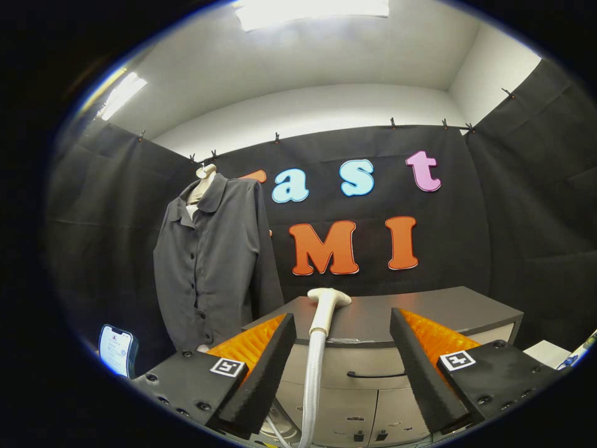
The estimated depth of the spot at pixel (231, 267) from the camera is 0.51 m.
Seen from the camera, the spot at pixel (342, 172) lies at a depth of 1.22 m.
The distance between the camera and the spot at pixel (374, 152) comes out to 1.17 m.
Relative to the camera, the spot at pixel (462, 117) sits at a depth of 1.39 m.
The spot at pixel (345, 106) appears at a camera distance of 1.78 m.
Between the spot at pixel (318, 381) and the spot at pixel (321, 277), the object deeper in the scene is the spot at pixel (321, 277).
